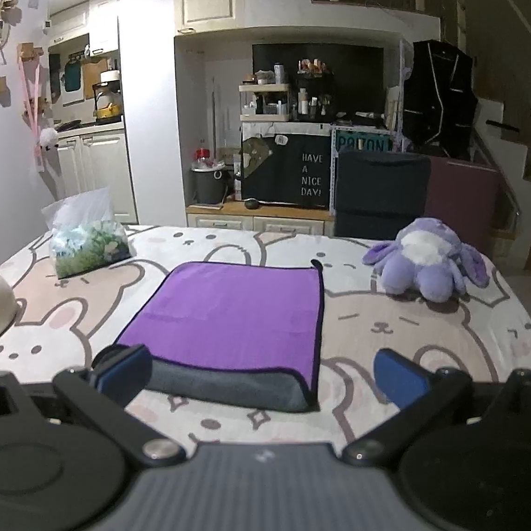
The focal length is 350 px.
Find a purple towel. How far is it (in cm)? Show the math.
Position in the image: (218, 318)
Edges: (119, 336), (320, 336)
Apparent size = 320 - 119 = 201 px
Actual size: about 30.6 cm
Depth = focal length * actual size / apparent size = 350 * 30.6 / 201 = 53.3 cm
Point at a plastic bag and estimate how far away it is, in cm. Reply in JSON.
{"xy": [87, 241], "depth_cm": 65.8}
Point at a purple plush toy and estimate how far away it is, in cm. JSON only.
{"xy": [427, 257], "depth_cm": 57.2}
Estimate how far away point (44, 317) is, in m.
0.54
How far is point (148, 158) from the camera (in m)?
2.32
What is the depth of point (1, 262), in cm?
99.1
